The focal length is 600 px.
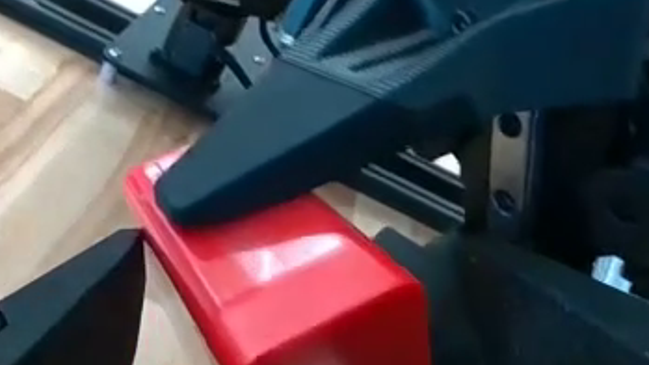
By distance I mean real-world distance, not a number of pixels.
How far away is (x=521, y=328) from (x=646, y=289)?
60 millimetres

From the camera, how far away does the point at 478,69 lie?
0.101m

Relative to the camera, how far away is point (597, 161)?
0.130m

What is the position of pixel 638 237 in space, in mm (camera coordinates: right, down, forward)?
(63, 11, 131)

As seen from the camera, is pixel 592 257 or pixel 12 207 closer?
pixel 592 257

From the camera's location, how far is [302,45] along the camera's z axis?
4.38 inches

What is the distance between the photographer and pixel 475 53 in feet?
0.326

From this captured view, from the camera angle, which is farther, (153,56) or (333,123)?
(153,56)

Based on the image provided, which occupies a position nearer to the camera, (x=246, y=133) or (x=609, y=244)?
(x=246, y=133)

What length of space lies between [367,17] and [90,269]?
68mm

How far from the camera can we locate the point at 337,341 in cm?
7.4

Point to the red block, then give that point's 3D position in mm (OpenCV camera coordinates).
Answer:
(270, 287), at (-7, 13, 77)

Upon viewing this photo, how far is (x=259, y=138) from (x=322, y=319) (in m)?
0.033

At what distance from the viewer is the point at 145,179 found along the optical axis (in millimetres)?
98

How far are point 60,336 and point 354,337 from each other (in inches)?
1.39

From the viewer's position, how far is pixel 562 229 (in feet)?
0.464

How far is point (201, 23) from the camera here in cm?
46.0

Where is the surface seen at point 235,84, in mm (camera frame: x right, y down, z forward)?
(-78, -85, 515)
